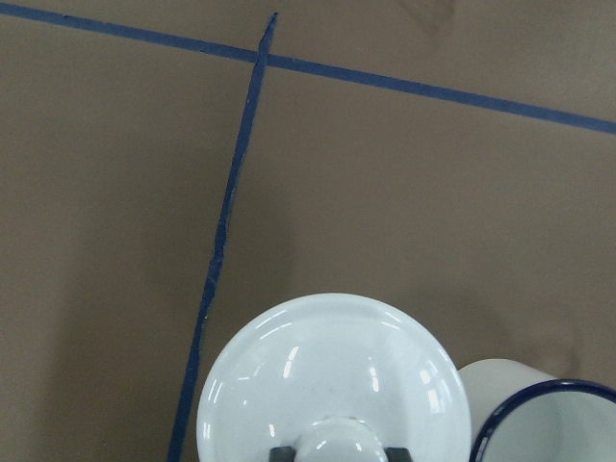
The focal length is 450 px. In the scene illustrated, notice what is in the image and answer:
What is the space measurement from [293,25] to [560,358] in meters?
0.331

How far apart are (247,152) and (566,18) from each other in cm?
27.9

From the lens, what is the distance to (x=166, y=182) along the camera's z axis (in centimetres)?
35.1

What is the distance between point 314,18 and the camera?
36.2 cm

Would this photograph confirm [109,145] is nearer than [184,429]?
No

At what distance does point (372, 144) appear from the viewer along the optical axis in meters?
0.351

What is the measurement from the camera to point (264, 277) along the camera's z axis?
0.342 metres

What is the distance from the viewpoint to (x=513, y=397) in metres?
0.226

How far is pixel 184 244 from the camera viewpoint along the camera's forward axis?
1.132ft

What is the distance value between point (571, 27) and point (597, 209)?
14.9 cm

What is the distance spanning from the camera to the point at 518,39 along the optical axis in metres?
0.358

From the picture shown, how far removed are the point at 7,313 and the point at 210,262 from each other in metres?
0.160

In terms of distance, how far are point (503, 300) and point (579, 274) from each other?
6.2 centimetres

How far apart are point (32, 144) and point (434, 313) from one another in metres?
0.342

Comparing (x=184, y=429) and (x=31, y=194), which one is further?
(x=31, y=194)

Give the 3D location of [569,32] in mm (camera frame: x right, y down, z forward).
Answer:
(210, -162, 358)

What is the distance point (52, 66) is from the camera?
1.190ft

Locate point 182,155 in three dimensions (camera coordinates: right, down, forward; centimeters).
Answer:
(-9.9, -6.2, 35.3)

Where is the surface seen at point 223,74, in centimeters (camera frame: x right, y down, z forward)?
(-6.8, -12.7, 35.9)

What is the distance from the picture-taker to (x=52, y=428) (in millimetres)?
333
